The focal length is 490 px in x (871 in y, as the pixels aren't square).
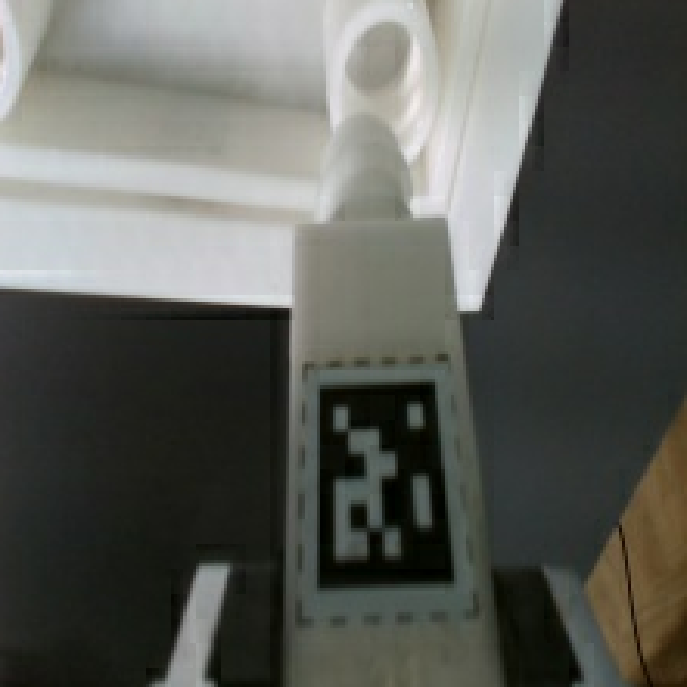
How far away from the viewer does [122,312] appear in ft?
0.662

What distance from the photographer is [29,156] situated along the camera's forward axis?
0.144 m

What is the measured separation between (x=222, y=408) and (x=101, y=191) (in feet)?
0.307

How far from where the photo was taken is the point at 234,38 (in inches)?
6.28

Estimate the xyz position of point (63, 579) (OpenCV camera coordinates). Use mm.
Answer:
(-155, 74, 276)

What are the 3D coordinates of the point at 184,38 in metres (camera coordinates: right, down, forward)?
(-0.051, -0.055, 0.158)

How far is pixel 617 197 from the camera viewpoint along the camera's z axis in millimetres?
202

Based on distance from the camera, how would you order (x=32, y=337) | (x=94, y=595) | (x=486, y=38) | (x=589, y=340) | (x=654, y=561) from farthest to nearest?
1. (x=654, y=561)
2. (x=94, y=595)
3. (x=589, y=340)
4. (x=32, y=337)
5. (x=486, y=38)

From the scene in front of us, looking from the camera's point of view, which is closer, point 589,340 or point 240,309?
point 240,309

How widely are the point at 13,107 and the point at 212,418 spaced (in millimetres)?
111

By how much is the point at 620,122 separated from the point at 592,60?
0.074 feet

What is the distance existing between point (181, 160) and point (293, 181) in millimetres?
34

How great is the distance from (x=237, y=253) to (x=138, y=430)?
4.03 inches

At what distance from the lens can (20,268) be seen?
15.7 cm

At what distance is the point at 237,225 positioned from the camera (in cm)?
15.6

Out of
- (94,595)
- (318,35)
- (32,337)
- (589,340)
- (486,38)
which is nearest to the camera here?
(486,38)

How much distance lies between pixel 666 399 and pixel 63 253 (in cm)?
28.2

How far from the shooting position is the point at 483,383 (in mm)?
241

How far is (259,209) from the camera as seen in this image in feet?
0.516

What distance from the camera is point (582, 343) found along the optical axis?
0.774ft

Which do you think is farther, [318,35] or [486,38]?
[318,35]

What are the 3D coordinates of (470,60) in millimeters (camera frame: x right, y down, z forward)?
(37, -46, 142)

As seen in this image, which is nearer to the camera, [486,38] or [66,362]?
[486,38]
